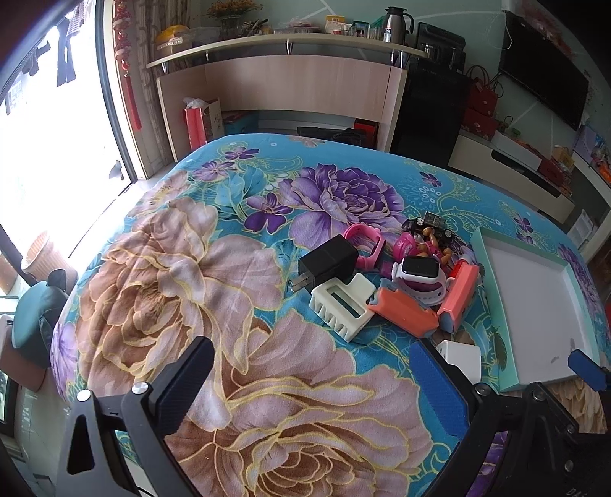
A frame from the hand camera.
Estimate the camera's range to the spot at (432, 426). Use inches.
I'd say 6.0 inches.
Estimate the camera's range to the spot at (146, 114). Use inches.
I'd say 34.5 inches.
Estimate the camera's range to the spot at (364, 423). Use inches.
I'd say 6.2 inches.
